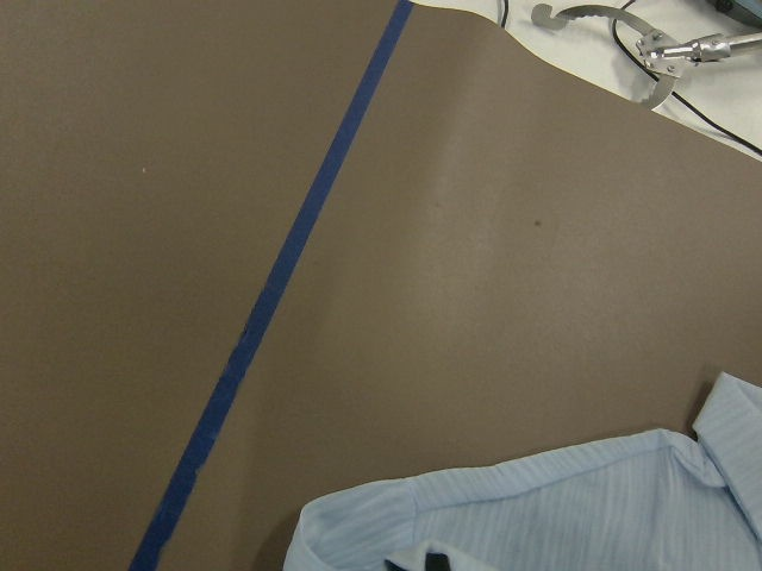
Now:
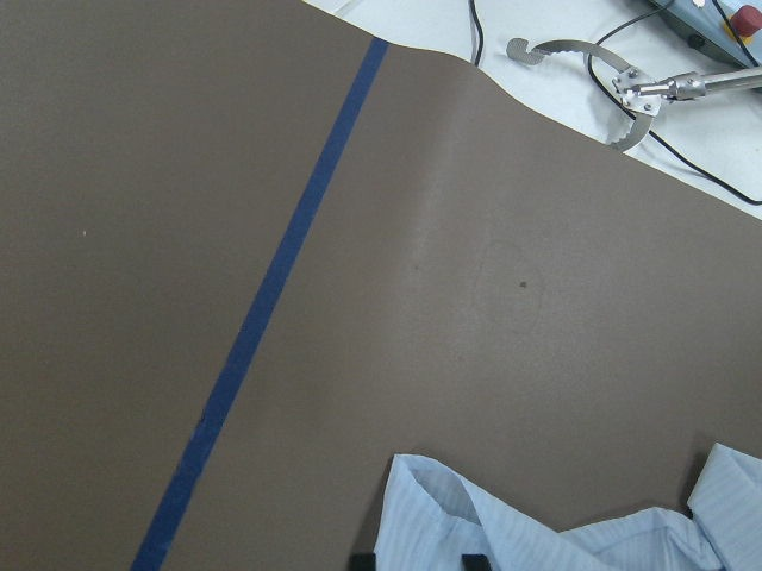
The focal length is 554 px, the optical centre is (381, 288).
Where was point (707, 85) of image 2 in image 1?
[732, 46]
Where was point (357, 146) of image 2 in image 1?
[384, 97]
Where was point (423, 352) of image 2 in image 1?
[442, 281]
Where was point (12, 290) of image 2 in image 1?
[82, 217]
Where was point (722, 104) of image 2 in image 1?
[749, 66]
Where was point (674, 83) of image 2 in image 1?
[698, 45]
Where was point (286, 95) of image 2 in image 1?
[318, 50]
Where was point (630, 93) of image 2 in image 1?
[653, 55]
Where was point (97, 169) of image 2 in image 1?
[152, 115]
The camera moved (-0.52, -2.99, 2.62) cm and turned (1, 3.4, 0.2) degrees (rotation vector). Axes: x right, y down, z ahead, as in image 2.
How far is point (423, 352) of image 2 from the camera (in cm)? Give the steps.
In image 1: (442, 281)
Lens distortion: small
Without the rotation = (442, 281) rotated by (-1, -3.4, -0.2) degrees = (409, 291)
Parallax in y = 291 − 352 = -61 px
Pixels from centre = 291 − 288 = 3 px
Depth = (focal length × move down − pixels from centre × move ahead) / parallax = (554 × (-2.99) − 3 × 2.62) / (-61) = (-1656.46 − 7.86) / (-61) = -1664.32 / (-61) = 27.3 cm
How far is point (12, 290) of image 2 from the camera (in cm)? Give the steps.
In image 1: (82, 217)
Lens distortion: small
Without the rotation = (82, 217) rotated by (-1, -3.4, -0.2) degrees = (39, 226)
Parallax in y = 226 − 290 = -64 px
Pixels from centre = 226 − 288 = -62 px
Depth = (focal length × move down − pixels from centre × move ahead) / parallax = (554 × (-2.99) − (-62) × 2.62) / (-64) = (-1656.46 − (-162.44)) / (-64) = -1494.02 / (-64) = 23.3 cm
